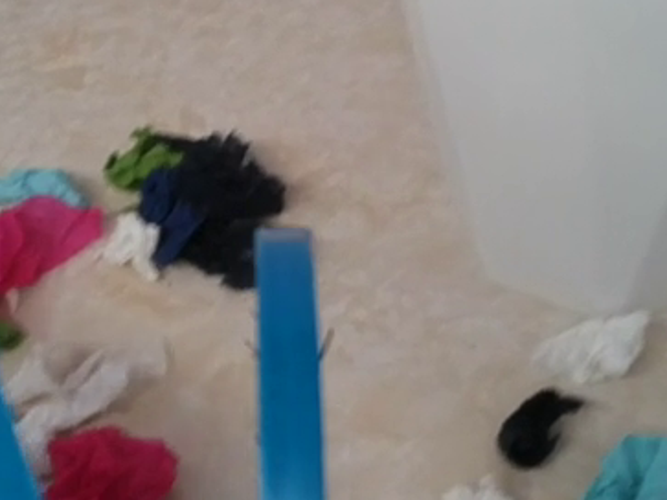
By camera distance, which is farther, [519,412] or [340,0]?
[340,0]

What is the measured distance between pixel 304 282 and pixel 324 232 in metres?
0.35

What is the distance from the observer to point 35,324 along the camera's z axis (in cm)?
46.7

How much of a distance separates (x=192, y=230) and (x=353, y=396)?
0.405 feet

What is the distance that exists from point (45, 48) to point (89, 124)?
108 millimetres

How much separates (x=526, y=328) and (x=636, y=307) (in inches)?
2.00

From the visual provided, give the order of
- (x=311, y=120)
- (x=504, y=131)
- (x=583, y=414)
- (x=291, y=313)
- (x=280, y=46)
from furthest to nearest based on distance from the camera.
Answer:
(x=280, y=46) → (x=311, y=120) → (x=583, y=414) → (x=504, y=131) → (x=291, y=313)

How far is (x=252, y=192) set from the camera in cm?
47.2

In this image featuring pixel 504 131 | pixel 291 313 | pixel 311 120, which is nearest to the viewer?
pixel 291 313

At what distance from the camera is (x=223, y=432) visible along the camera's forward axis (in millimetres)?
409

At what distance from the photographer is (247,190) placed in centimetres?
47.3

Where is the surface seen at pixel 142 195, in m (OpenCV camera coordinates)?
(-0.101, -0.029, 0.491)

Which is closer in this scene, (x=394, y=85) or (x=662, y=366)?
(x=662, y=366)

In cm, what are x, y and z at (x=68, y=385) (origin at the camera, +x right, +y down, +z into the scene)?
(-12.7, 6.5, 43.7)

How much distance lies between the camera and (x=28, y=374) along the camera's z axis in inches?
17.49

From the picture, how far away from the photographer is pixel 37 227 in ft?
1.60

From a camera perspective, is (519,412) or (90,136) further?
(90,136)

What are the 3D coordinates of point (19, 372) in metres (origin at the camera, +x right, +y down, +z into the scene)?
(-0.156, 0.060, 0.447)

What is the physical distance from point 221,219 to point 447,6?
186 mm

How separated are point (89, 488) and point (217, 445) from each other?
60 millimetres

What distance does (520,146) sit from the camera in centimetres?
36.2

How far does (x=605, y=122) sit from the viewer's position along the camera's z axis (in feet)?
1.07

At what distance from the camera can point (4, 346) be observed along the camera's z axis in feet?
1.50
